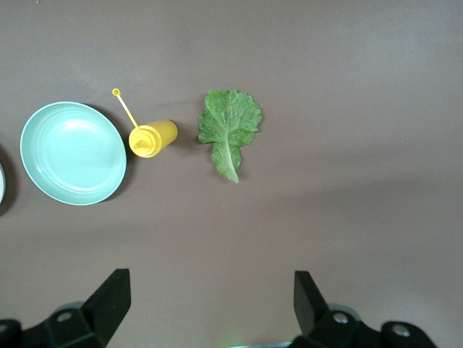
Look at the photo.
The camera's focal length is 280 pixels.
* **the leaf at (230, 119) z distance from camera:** 52.1 centimeters
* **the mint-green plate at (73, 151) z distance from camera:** 54.4 centimeters
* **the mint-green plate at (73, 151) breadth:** 19.8 centimeters
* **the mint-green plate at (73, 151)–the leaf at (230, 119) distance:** 31.4 centimeters
